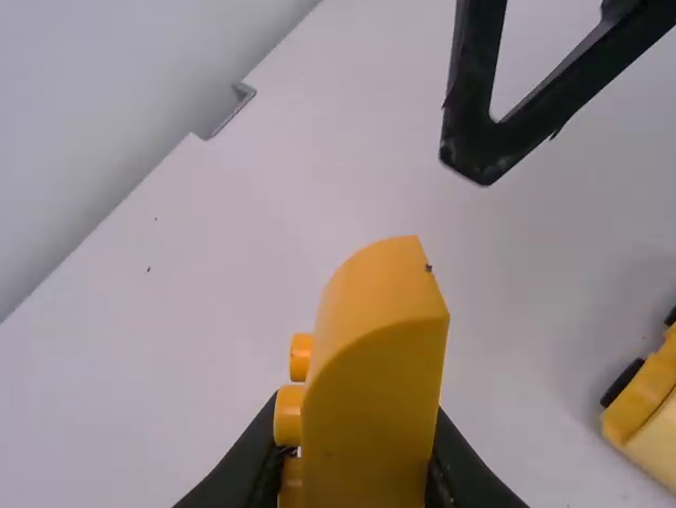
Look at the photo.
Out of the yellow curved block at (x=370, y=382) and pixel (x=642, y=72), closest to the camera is the yellow curved block at (x=370, y=382).
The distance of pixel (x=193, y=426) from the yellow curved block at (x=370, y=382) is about 22.4 centimetres.
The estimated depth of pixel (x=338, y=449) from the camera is 6.9 centimetres.
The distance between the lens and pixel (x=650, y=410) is 15.5 centimetres.
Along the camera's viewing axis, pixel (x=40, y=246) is 37.1 centimetres out.
